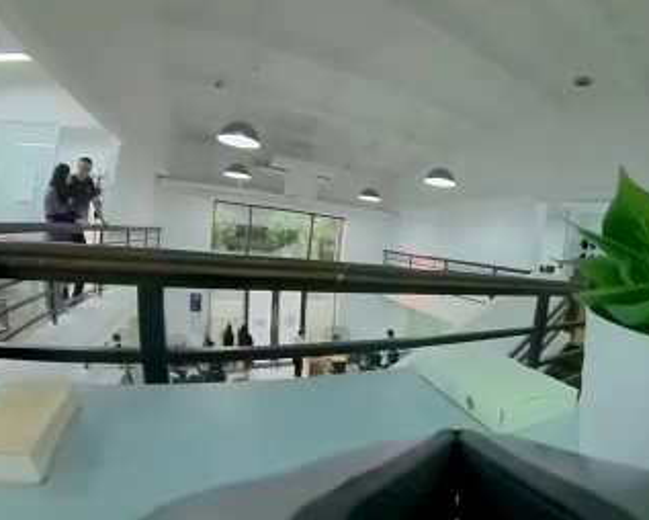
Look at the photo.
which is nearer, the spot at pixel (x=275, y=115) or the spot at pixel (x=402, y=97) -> The spot at pixel (x=402, y=97)
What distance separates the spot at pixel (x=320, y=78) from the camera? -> About 4.35m
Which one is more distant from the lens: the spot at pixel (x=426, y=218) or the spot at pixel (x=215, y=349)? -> The spot at pixel (x=426, y=218)
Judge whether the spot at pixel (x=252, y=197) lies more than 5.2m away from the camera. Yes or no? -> Yes
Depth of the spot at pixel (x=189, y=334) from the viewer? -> About 7.17m
